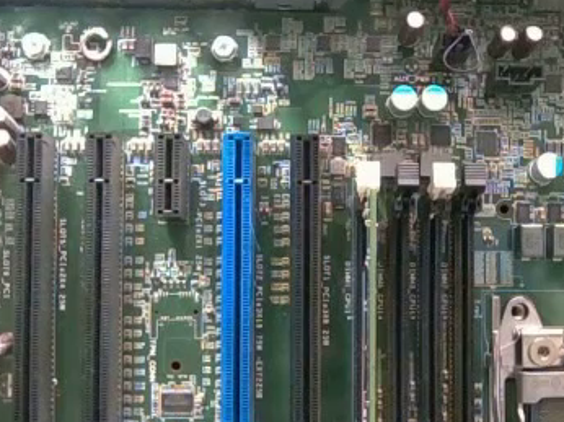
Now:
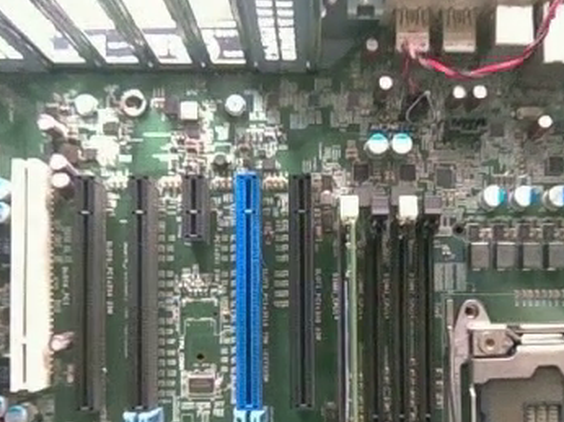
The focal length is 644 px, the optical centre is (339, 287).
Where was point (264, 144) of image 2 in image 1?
[261, 98]
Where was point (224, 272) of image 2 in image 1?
[207, 259]
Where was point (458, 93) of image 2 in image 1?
[507, 35]
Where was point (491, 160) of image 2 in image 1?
[544, 122]
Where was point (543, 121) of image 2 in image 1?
out of view
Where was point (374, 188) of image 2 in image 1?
[398, 154]
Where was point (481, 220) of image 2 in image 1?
[532, 197]
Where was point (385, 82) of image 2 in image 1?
[415, 19]
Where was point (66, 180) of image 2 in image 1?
[5, 137]
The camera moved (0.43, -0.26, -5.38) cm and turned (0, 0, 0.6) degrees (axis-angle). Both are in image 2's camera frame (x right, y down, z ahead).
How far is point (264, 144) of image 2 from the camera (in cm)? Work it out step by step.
In image 1: (261, 98)
Lens distortion: small
Corrected for the turn = (261, 98) rotated by (0, 0, -0.6) degrees = (259, 99)
Shift in y = 99 - 144 = -45 px
Pixels from centre = 99 - 287 = -188 px
Depth = (focal length · move down - pixels from centre · move ahead) / shift = (644 · (-0.26) - (-188) · (-5.38)) / (-45) = (-167.44 - 1011.44) / (-45) = -1178.88 / (-45) = 26.2 cm
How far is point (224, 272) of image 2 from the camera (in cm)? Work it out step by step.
In image 1: (207, 259)
Lens distortion: small
Corrected for the turn = (207, 259) rotated by (0, 0, -0.6) degrees = (207, 260)
Shift in x = 207 - 224 = -17 px
Pixels from centre = 207 - 339 = -132 px
Depth = (focal length · move right - pixels from centre · move ahead) / shift = (644 · 0.43 - (-132) · (-5.38)) / (-17) = (276.92 - 710.16) / (-17) = -433.24 / (-17) = 25.5 cm
